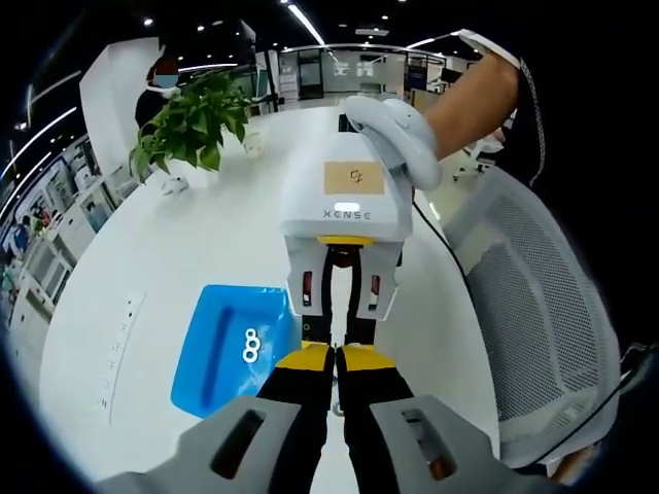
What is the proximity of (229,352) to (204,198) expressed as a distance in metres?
0.456

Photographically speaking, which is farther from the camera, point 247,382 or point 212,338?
point 212,338

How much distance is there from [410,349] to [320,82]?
6.452 m

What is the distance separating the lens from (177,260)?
35.9 centimetres

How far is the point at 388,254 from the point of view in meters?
0.151

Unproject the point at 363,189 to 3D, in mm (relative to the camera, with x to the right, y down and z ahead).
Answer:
(13, -24, 86)

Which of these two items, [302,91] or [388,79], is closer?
[388,79]

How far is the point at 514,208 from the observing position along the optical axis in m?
0.246

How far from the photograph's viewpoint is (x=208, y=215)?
0.458m

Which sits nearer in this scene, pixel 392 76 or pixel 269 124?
pixel 269 124

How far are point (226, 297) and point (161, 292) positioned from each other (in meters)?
0.179

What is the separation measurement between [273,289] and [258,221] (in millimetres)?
222

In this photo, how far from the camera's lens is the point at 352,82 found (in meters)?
4.574

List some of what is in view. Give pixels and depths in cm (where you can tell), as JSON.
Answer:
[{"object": "mesh office chair", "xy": [535, 308]}, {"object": "container", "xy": [221, 339], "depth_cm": 24.9}]

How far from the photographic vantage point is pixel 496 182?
0.271 meters

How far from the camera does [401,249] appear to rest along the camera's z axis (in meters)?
0.150

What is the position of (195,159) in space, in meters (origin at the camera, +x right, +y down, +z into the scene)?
(-0.347, -0.227, 0.436)

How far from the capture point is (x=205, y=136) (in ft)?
1.430
